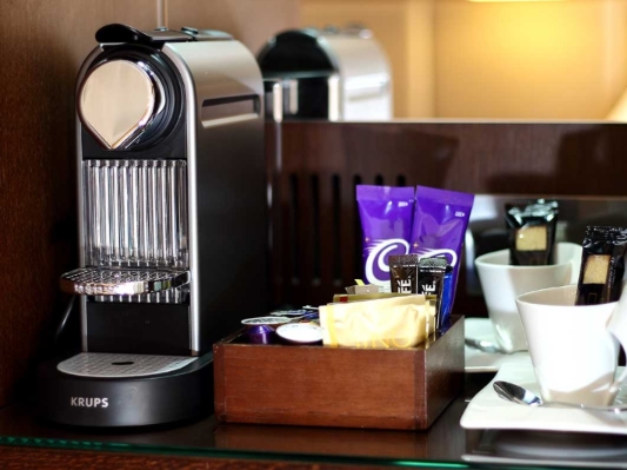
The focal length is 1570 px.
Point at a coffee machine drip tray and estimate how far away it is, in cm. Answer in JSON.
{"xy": [121, 364], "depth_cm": 122.4}
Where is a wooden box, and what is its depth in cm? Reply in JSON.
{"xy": [339, 383], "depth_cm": 114.6}
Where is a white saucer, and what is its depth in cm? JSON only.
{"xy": [558, 416], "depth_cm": 110.8}
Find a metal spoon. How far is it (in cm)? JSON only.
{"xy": [538, 402], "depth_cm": 114.6}
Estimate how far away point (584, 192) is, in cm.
143.8
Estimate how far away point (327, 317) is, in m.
1.144
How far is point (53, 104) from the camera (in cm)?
129.0
